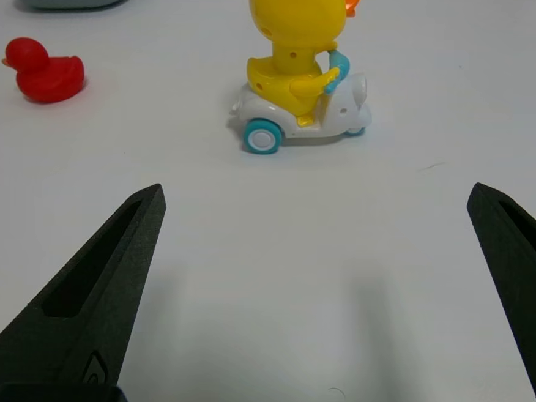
[request] What does the toy seen at column 50, row 75 measure across? Give it in centimetres. No need to be exact.
[reply] 4
[request] Give the depth of the toy seen at column 50, row 75 relative to the camera. Give it in centimetres. No need to be exact.
[reply] 30
